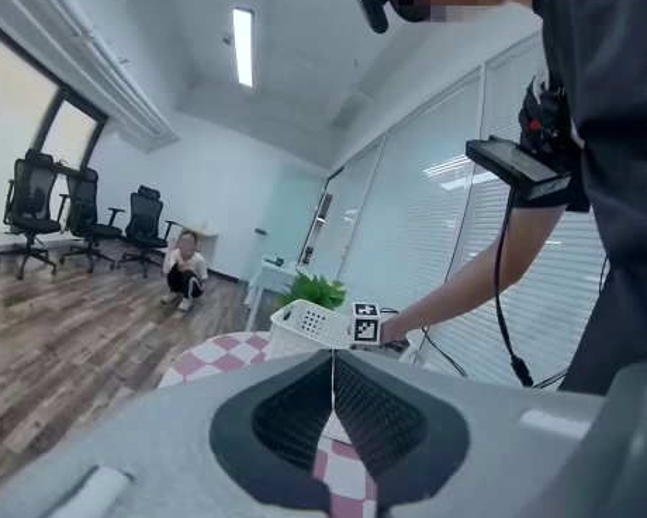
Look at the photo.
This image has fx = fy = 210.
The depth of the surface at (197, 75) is 9.1 feet.
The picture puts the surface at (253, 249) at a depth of 11.8 feet.
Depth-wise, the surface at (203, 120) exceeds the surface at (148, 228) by 1.6 feet.
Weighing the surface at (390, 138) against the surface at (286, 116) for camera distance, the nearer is the surface at (390, 138).
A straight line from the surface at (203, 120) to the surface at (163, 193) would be 4.7 feet long.
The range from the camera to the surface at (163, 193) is 10.0 feet.
